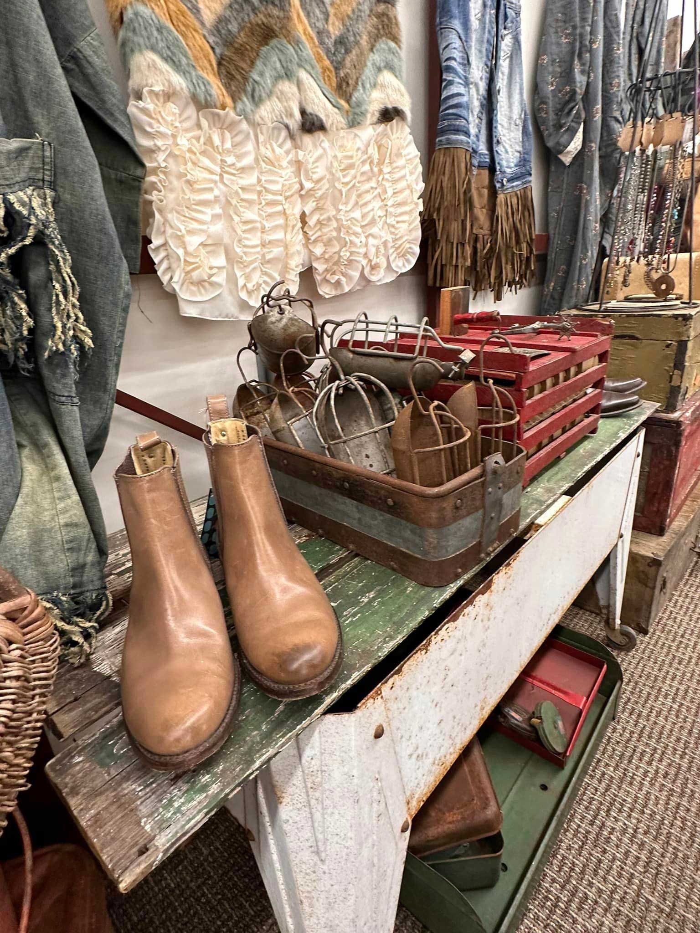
the tan leather ankle boot seen at [171, 621] camera depth: 49.3 centimeters
the tan leather ankle boot seen at [171, 621] distance from the galvanized metal tray seen at [402, 510]: 23.6 centimeters
the galvanized metal tray seen at [402, 510] depth estimate: 58.4 centimeters
